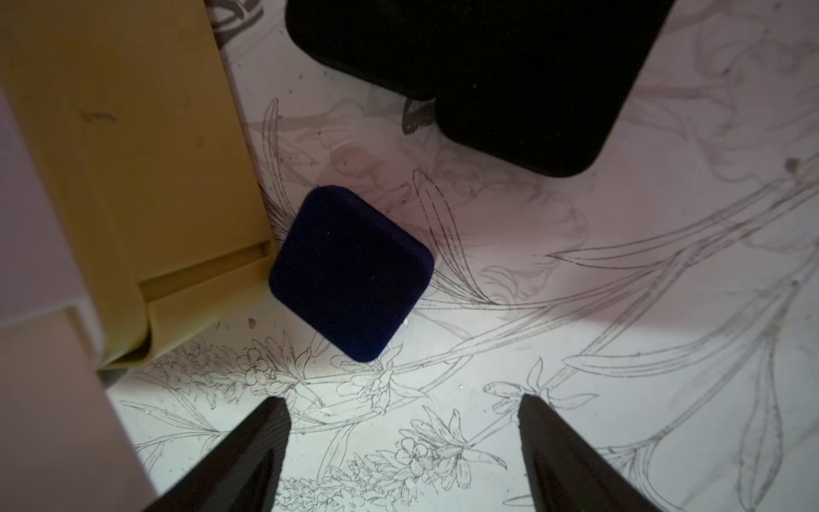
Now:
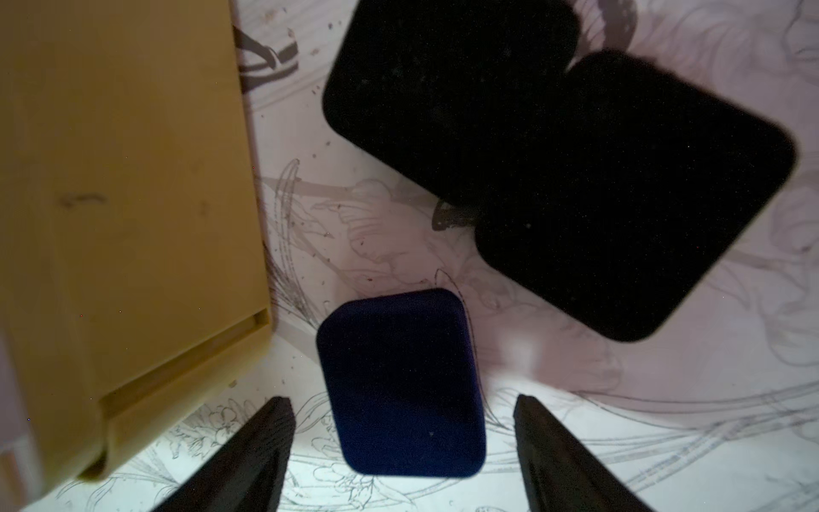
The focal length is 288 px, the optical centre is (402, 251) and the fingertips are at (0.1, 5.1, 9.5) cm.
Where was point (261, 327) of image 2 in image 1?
[267, 256]
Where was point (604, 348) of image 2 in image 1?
[569, 206]
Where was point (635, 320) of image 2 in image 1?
[577, 152]
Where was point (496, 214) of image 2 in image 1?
[448, 87]
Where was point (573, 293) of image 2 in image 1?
[521, 138]
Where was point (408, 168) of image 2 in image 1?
[374, 75]
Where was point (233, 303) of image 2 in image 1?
[236, 231]
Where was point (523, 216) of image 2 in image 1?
[469, 80]
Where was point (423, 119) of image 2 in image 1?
[373, 14]
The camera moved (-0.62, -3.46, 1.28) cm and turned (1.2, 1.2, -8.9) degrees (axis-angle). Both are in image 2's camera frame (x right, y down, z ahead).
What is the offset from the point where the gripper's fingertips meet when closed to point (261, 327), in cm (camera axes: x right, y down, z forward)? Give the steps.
Same point in image 1: (267, 256)
Lens distortion: small
With the camera's turn undone = (267, 256) rotated by (-1.2, -1.2, 8.9) degrees = (260, 240)
Shift in y = 240 − 327 = -87 px
Pixels from centre = 240 − 251 = -11 px
Depth = (focal length × move down − pixels from centre × move ahead) / shift = (288 × (-3.46) − (-11) × 1.28) / (-87) = (-996.48 − (-14.08)) / (-87) = -982.4 / (-87) = 11.3 cm
Right of the camera ≈ -5.5 cm
Down from the camera ≈ 2.8 cm
From the fingertips = (right, down, depth) − fingertips = (-5.5, 2.8, 11.3) − (0.1, 5.1, 9.5) = (-5.6, -2.3, 1.8) cm
Between the fingers? no
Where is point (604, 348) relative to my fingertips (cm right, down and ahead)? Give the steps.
Same point in image 1: (569, 206)
Lens distortion: small, but non-square pixels can throw off triangulation
Depth by eye ≈ 9.9 cm
Right of the camera ≈ 7.0 cm
Down from the camera ≈ 3.1 cm
From the fingertips = (right, down, depth) − fingertips = (7.0, 3.1, 9.9) − (0.1, 5.1, 9.5) = (6.9, -2.0, 0.4) cm
Between the fingers? no
